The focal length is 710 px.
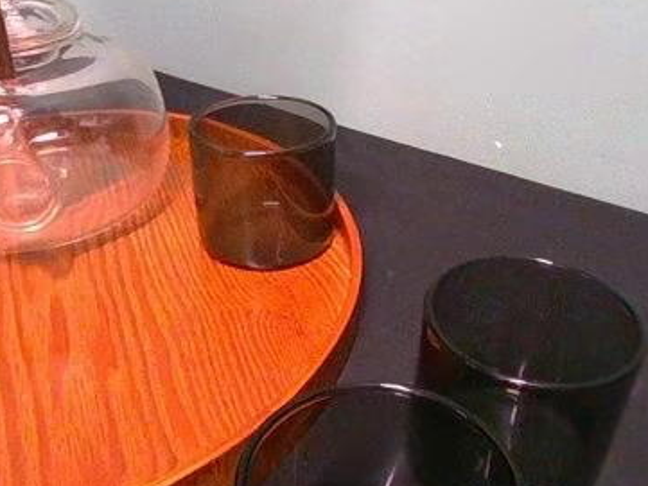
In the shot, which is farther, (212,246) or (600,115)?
(600,115)

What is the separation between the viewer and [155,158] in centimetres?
35.6

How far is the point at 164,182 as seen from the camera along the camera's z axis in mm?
399

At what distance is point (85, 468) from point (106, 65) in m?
0.20

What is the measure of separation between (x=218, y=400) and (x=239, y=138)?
144 mm

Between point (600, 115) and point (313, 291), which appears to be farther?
point (600, 115)

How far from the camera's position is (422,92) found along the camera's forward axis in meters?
0.45

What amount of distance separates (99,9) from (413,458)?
1.725 feet

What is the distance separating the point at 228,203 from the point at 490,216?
0.481 feet

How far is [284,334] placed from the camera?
284 mm

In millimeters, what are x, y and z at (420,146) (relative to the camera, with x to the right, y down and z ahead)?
(63, -62, 464)

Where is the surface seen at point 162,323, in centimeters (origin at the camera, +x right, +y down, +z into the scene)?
(-6.7, 3.4, 29.2)

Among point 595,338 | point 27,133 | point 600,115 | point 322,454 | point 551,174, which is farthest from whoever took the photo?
point 551,174

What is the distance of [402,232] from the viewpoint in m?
0.36

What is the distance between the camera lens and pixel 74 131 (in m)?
0.32

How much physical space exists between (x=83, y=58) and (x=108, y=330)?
0.13 meters

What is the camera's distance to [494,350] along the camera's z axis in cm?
25.1

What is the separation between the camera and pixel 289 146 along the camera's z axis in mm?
351

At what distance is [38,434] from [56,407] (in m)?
0.01

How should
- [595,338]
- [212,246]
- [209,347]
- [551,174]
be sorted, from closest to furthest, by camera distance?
[595,338]
[209,347]
[212,246]
[551,174]

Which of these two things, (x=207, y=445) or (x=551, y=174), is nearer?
(x=207, y=445)

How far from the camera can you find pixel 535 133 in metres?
0.41

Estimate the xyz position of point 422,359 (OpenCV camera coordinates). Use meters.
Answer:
(0.031, 0.036, 0.217)
